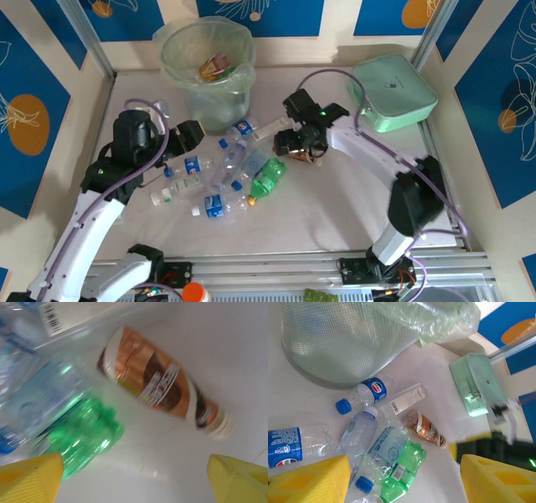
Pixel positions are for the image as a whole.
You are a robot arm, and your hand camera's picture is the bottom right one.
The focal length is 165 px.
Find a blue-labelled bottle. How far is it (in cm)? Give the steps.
Location: (293, 446)
Edges: (296, 427), (301, 460)
Apparent span = sqrt((301 - 296)**2 + (460 - 427)**2) = 33 px
True span ~ 5.2 cm
Distance from the camera = focal length * true span / apparent span = 165 * 5.2 / 33 = 26.0 cm
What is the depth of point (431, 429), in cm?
43.2
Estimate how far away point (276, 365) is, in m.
0.316
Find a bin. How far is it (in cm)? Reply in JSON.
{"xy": [343, 344], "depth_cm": 22.9}
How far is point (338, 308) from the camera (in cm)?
18.1
